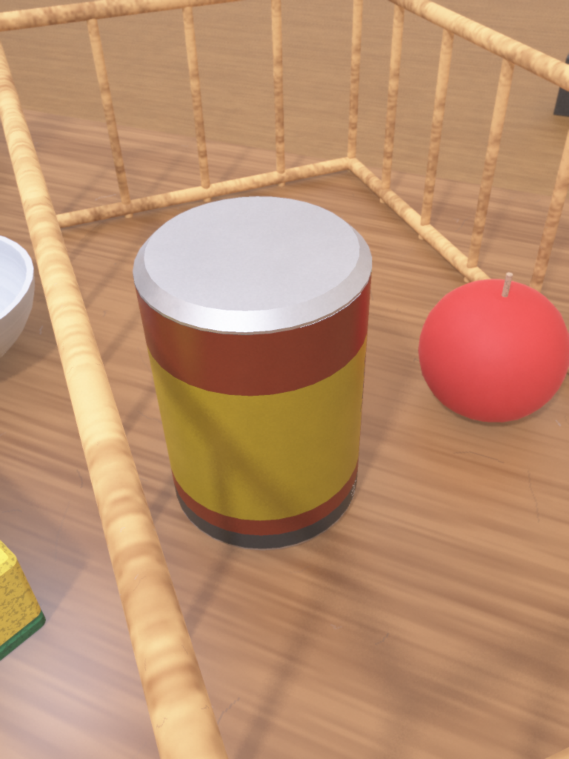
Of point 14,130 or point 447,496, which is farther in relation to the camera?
point 447,496

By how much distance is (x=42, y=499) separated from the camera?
0.932ft

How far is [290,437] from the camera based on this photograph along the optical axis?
0.725ft

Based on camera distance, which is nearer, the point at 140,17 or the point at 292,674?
the point at 292,674

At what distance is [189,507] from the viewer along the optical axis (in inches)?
10.32

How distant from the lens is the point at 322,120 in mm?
2728

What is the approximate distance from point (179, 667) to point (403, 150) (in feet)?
8.519

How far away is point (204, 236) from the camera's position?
221 mm

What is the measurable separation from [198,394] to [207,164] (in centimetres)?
28.2

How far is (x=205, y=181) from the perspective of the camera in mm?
460

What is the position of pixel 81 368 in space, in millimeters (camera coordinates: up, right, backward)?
(2, -43, -150)

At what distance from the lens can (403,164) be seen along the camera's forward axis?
2421 millimetres

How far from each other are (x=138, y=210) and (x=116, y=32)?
12.141 ft

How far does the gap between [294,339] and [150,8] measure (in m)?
0.278

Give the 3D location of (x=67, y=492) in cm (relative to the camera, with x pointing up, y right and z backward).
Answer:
(-4.6, -8.9, -28.7)

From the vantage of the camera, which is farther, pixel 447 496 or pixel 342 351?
pixel 447 496

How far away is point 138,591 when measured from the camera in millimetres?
110
